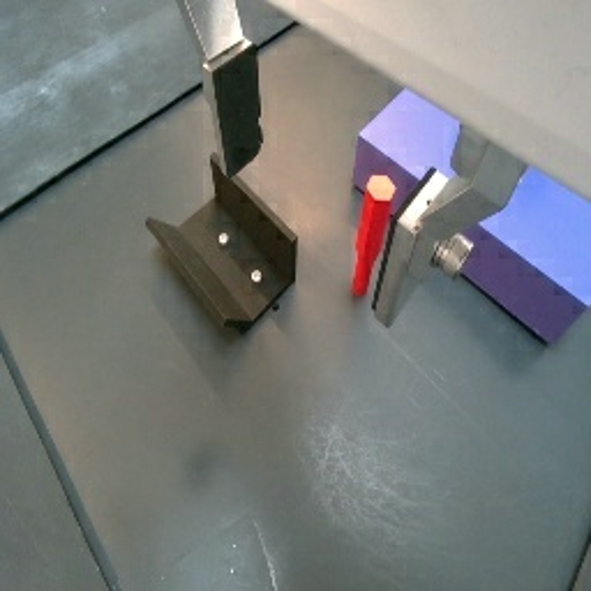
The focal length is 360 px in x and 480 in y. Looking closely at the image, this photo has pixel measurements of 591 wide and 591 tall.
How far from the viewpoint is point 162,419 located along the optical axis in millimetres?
294

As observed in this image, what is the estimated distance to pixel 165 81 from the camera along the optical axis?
464 mm

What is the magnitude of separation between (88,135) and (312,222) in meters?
0.28

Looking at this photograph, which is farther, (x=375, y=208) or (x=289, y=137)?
(x=289, y=137)

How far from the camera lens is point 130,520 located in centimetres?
26.2

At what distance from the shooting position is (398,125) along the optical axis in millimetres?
372

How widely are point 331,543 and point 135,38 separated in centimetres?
47.5

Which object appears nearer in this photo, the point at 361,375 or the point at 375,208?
the point at 375,208

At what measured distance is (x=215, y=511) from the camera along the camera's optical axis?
265 mm

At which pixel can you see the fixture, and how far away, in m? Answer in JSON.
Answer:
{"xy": [227, 257], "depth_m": 0.358}

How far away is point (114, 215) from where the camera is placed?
1.277ft

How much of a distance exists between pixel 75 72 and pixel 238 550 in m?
0.42

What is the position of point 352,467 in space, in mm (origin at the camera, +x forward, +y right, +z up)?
(279, 49, -100)

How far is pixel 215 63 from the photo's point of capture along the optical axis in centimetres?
14.1

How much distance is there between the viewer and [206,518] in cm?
26.3

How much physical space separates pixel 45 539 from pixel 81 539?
22 mm

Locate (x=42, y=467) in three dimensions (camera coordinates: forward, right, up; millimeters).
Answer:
(265, -183, -96)

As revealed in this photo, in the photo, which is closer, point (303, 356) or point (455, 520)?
point (455, 520)
